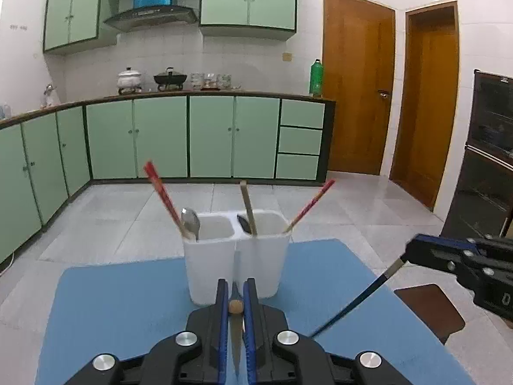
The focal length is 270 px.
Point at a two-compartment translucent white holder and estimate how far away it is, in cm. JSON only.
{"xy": [226, 252], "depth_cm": 34.2}
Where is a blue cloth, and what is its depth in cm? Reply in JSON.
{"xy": [117, 309], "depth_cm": 36.2}
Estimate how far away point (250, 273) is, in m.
0.374
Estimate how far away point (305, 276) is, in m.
0.453
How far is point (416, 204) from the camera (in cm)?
207.0
